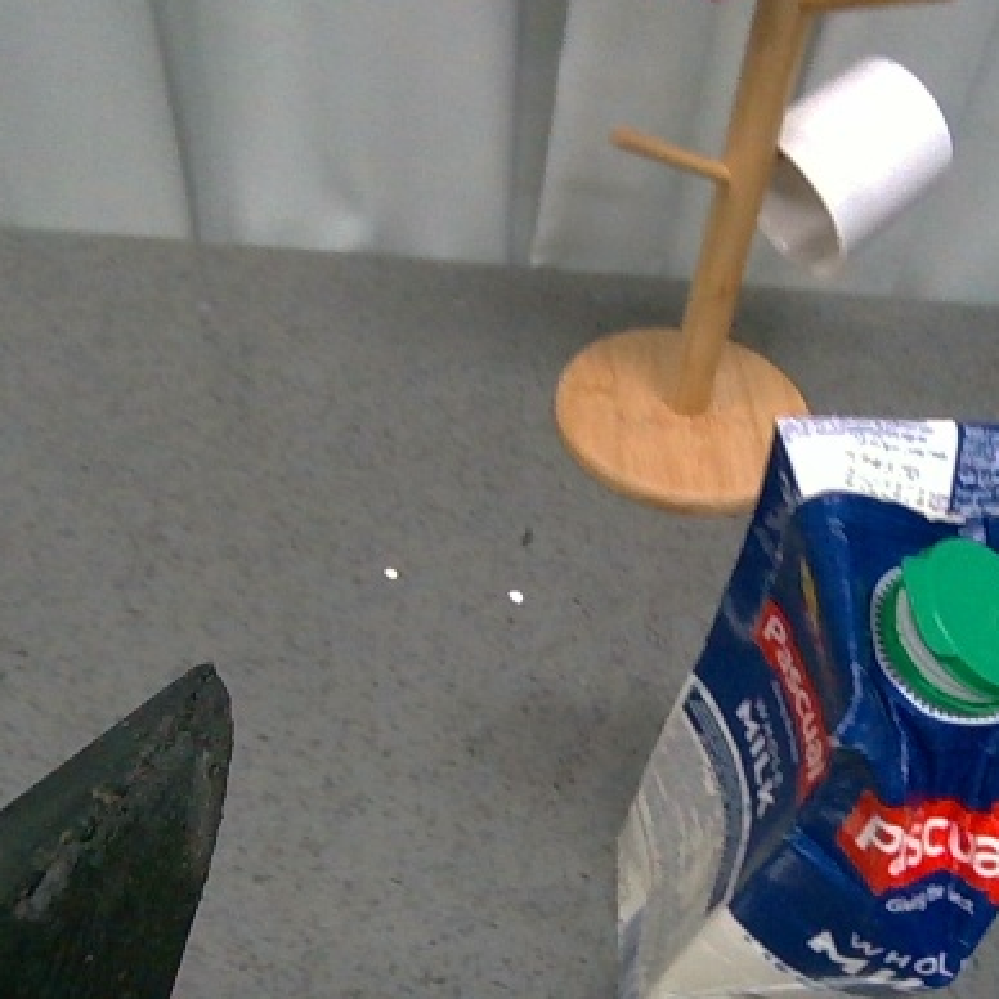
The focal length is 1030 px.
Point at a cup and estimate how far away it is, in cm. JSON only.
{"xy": [868, 140], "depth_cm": 41.4}
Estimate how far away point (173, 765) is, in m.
0.086
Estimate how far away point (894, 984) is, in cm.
20.5
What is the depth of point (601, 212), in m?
0.579
